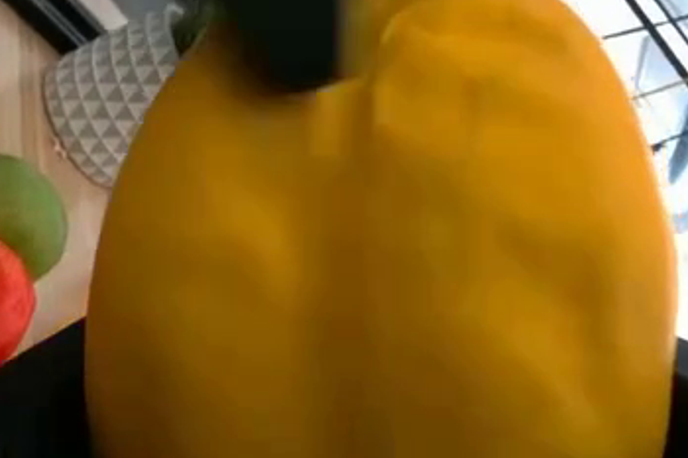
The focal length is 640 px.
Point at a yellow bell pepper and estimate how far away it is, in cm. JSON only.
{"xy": [382, 311], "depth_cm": 6.1}
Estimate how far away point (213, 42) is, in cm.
7.6
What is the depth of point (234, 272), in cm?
6.4
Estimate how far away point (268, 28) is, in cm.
7.1
